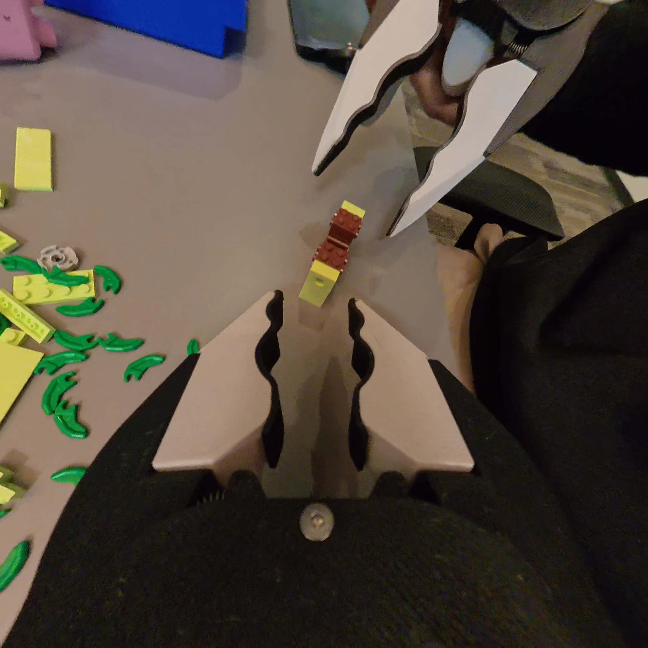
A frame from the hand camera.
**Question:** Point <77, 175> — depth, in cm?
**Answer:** The camera is 17.6cm from point <77, 175>.

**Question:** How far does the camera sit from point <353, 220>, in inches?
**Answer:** Close to 7.2in.

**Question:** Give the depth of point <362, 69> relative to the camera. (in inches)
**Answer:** Its depth is about 6.2in.

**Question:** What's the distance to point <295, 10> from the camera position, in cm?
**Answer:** Looks like 32.9cm.

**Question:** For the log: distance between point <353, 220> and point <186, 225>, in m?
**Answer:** Around 0.107m.

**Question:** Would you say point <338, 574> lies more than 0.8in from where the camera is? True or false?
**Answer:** true

